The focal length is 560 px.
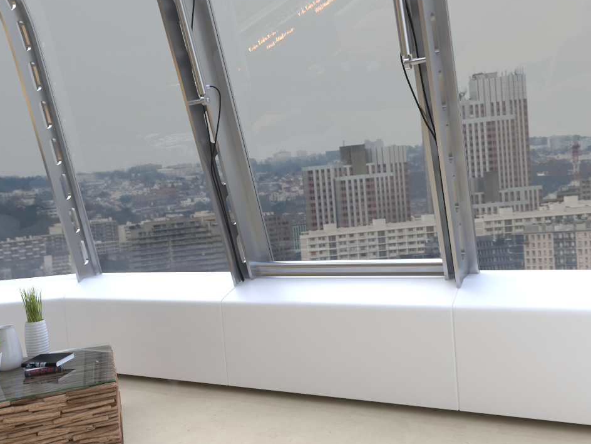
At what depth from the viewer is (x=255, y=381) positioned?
3.67m

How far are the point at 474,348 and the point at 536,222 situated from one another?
821mm

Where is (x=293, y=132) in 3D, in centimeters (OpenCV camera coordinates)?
(-1, -59, 364)

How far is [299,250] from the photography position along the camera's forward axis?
397 cm

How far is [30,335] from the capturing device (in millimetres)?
3352

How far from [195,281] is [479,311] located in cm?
210

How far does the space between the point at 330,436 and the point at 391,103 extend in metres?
1.92

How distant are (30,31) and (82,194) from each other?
1323 millimetres

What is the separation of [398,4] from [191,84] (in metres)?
1.43

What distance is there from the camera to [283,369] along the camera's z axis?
356cm

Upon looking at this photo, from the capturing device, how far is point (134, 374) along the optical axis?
4172 millimetres

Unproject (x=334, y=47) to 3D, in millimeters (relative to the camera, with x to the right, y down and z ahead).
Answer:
(234, -1038, 3317)

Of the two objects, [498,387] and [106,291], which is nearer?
[498,387]

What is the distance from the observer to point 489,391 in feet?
9.74

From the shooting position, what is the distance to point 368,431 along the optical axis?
3.02 metres

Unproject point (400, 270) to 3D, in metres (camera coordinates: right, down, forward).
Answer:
(0.66, 0.31, 3.49)

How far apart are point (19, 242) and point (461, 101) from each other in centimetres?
385

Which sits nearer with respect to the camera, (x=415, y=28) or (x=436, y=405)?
(x=415, y=28)

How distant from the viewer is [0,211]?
15.5ft

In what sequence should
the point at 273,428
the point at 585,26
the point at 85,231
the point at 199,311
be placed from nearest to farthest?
the point at 585,26, the point at 273,428, the point at 199,311, the point at 85,231

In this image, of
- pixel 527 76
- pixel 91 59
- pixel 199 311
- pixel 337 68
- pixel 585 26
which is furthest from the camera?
pixel 91 59

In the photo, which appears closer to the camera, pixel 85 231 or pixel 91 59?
pixel 91 59

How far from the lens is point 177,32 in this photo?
3462 mm
